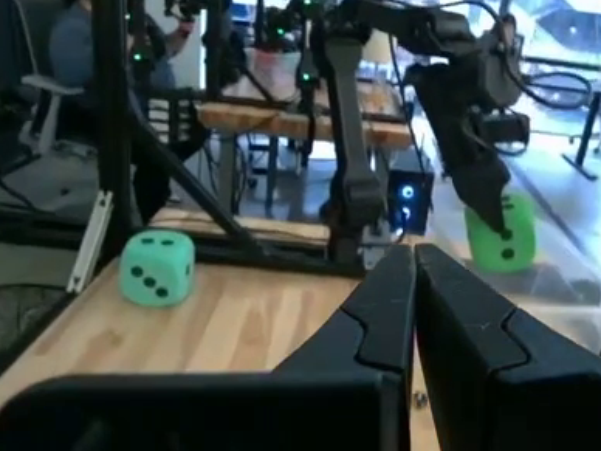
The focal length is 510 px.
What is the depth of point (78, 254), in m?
0.716
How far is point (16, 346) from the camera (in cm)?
57.8
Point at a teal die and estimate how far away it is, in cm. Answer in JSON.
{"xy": [158, 251], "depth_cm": 66.8}
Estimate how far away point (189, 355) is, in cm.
60.4
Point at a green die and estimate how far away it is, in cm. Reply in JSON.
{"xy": [504, 251], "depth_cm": 64.3}
